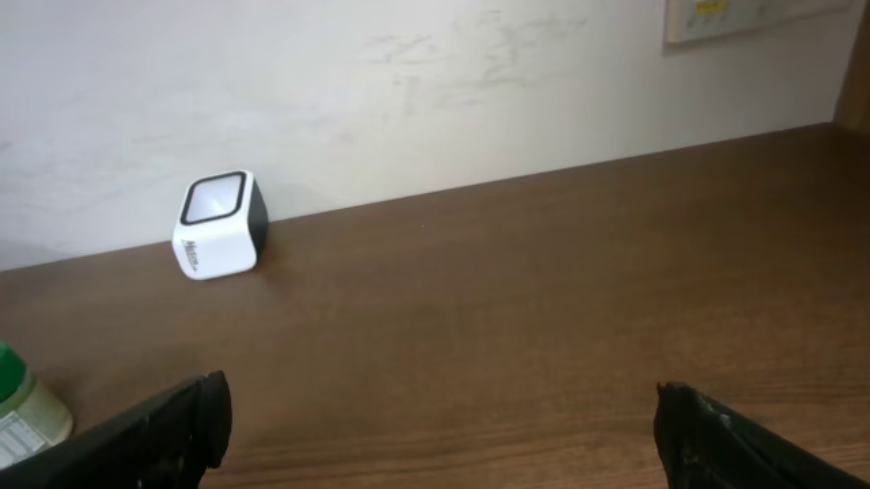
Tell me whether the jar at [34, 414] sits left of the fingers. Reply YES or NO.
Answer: YES
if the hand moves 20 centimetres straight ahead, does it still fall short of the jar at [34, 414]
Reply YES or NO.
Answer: NO
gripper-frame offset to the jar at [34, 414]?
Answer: left: 28.2 centimetres / down: 16.9 centimetres / forward: 15.8 centimetres
